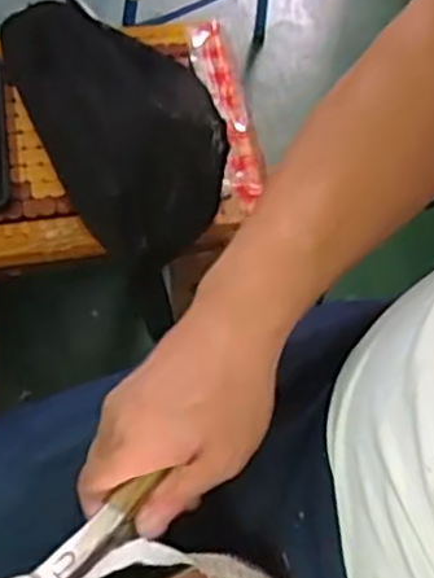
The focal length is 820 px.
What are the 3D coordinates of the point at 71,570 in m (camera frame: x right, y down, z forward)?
(-0.067, 0.129, 0.367)

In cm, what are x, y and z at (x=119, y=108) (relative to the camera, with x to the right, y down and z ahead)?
(-7.9, -14.6, 66.2)

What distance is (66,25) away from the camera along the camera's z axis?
75.1cm

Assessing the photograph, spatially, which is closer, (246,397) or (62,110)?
(246,397)

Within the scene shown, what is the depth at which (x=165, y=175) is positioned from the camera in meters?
0.659

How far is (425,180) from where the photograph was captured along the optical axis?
1.471 ft

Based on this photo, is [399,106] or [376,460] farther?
[399,106]

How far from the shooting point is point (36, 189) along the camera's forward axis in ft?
2.261

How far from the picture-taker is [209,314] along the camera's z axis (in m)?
0.403

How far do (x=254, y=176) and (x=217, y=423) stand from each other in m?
0.371

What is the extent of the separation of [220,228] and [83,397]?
221 mm

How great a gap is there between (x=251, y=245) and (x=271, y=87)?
3.332 feet

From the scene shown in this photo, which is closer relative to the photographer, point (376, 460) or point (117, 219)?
point (376, 460)

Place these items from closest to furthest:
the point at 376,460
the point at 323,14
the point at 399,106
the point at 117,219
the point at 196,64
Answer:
1. the point at 376,460
2. the point at 399,106
3. the point at 117,219
4. the point at 196,64
5. the point at 323,14

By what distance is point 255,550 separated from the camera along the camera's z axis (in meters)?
0.489

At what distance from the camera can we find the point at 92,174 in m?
0.639

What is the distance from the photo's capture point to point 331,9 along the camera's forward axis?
1580mm

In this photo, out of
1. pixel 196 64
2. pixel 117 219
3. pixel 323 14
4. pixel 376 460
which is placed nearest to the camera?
pixel 376 460

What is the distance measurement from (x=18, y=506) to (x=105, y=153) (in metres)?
0.282

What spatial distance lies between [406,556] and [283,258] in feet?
0.498

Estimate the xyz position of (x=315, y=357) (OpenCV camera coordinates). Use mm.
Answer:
(61, 43, 508)

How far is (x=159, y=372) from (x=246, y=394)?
0.146 ft

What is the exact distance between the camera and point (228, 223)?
69.7cm
